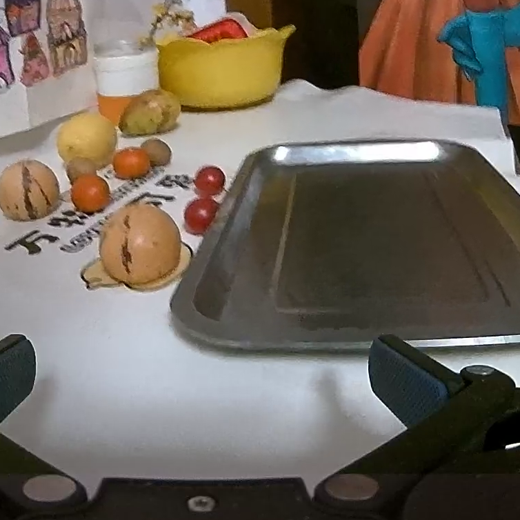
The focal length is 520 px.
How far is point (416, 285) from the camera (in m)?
0.251
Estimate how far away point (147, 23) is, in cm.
72.8
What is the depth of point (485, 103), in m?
0.873
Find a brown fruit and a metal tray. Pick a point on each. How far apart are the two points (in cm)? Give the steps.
Brown fruit: pixel (29, 192), depth ≈ 36.8 cm
Metal tray: pixel (335, 245), depth ≈ 30.4 cm
Offset in the image plane ≈ 21.1 cm
Depth offset = 36.8 - 30.4 = 6.4 cm
Straight-line distance = √(offset in the image plane² + depth offset²) = √(21.1² + 6.4²) = 22.0 cm
